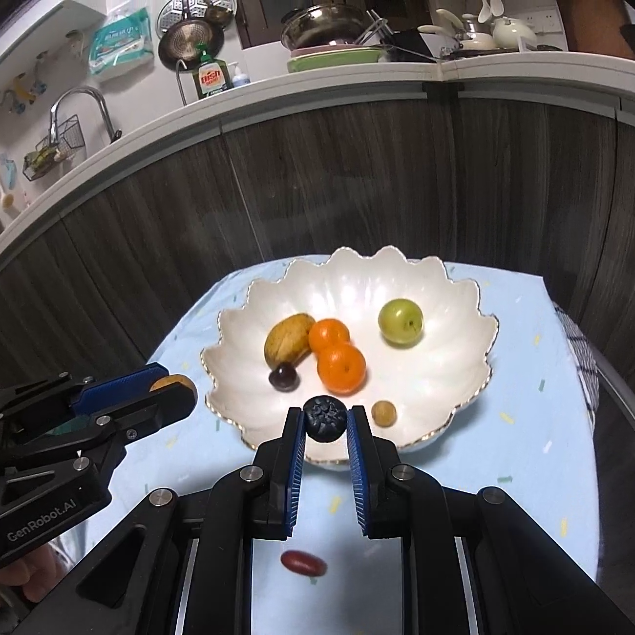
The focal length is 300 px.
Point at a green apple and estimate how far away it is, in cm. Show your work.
Position in the image: (400, 320)
Edge pixels: (400, 298), (400, 345)
Span in the image = 345 - 298 = 47 px
True span ≈ 4.8 cm
Depth = focal length · true span / span in the image = 300 · 4.8 / 47 = 30.6 cm
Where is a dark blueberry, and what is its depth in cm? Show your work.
Position in the image: (324, 413)
Edge pixels: (323, 395), (328, 442)
Span in the image = √((328 - 323)² + (442 - 395)²) = 47 px
True span ≈ 2.1 cm
Depth = focal length · true span / span in the image = 300 · 2.1 / 47 = 13.4 cm
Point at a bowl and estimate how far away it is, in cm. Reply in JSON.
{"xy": [430, 380], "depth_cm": 28.1}
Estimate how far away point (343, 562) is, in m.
0.179
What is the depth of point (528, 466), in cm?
19.3
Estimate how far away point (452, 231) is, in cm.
63.1
